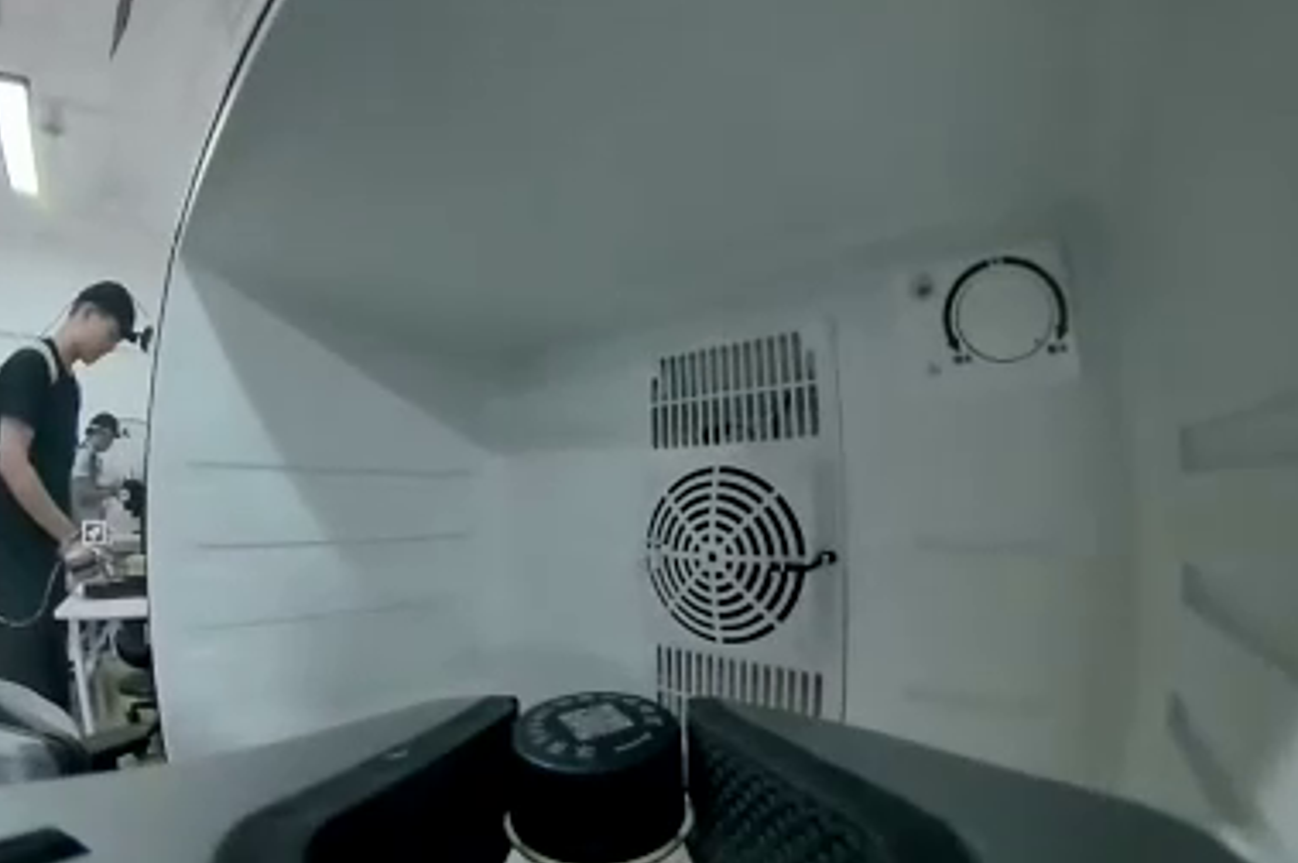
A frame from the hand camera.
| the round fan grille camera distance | 0.23m. |
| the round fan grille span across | 0.08m. |
